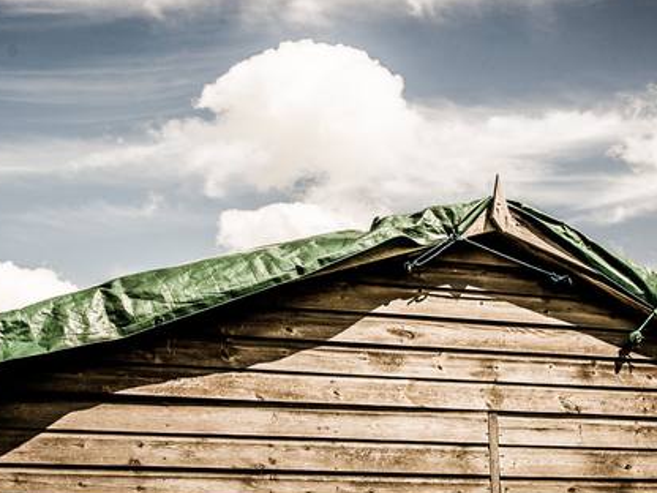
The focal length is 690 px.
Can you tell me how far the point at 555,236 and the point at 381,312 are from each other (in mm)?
1726

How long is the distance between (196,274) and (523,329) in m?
2.94

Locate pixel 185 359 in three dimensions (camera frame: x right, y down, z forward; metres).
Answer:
(-1.14, 0.90, 5.47)

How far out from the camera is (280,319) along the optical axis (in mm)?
5758

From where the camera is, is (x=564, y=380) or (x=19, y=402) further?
(x=564, y=380)

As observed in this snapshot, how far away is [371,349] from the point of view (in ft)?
19.4

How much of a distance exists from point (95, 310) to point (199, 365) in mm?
943

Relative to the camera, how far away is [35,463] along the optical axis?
16.5ft

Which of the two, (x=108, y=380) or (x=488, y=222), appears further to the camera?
(x=488, y=222)

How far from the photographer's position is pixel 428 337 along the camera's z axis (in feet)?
19.9

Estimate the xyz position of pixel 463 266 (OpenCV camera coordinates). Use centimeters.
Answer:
(120, 18, 631)

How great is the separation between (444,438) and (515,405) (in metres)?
0.72

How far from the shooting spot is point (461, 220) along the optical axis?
615 cm

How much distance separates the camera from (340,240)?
5765mm

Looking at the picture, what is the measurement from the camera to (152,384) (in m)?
5.35

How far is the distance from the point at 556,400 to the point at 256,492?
8.89ft

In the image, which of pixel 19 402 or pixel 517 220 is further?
pixel 517 220

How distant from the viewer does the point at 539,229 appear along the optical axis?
6.33m

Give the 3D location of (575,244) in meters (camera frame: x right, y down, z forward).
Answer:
(2.18, -0.02, 6.28)

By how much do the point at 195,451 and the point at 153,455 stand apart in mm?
310

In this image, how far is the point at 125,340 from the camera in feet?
17.5
